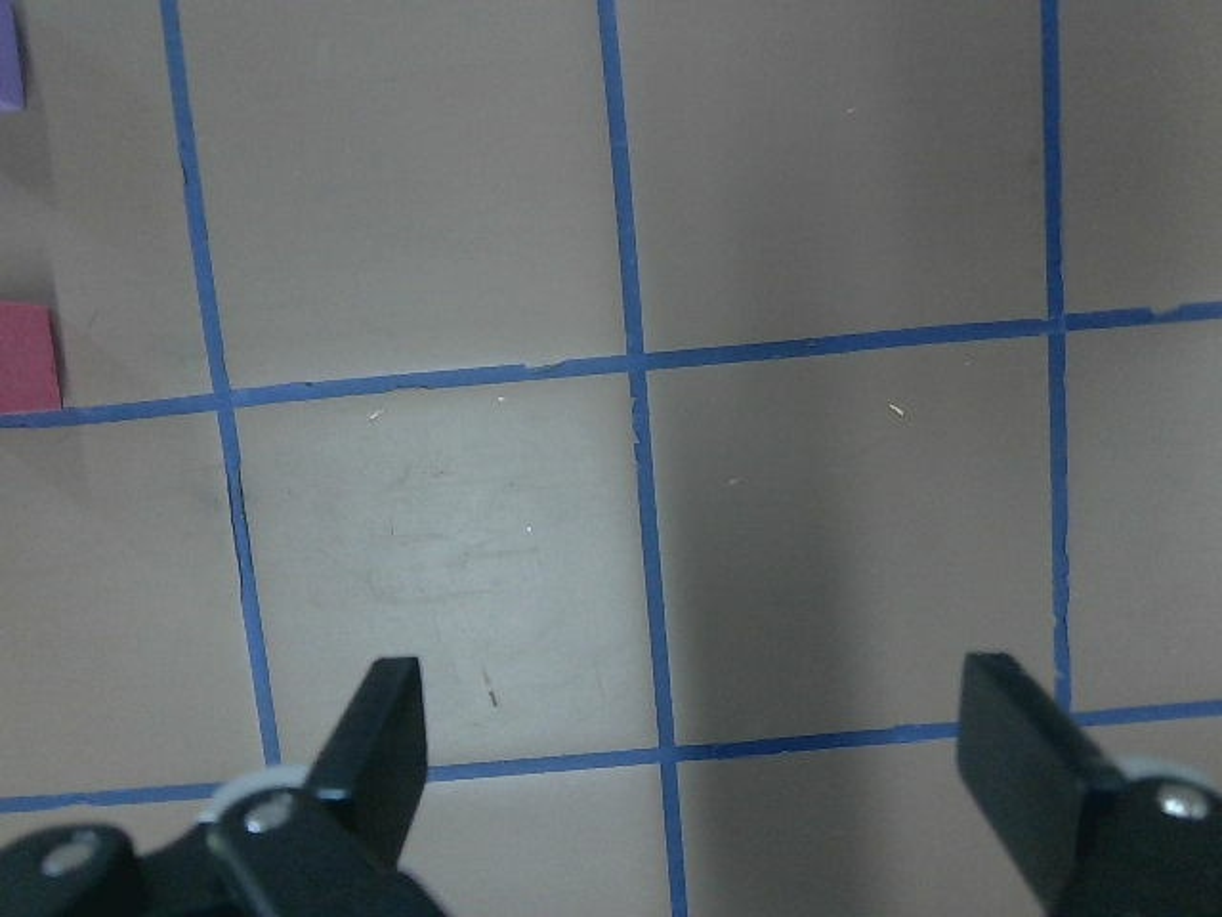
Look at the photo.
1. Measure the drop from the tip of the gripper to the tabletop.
363mm
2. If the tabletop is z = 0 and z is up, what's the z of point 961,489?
0mm
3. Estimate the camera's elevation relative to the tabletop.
515mm
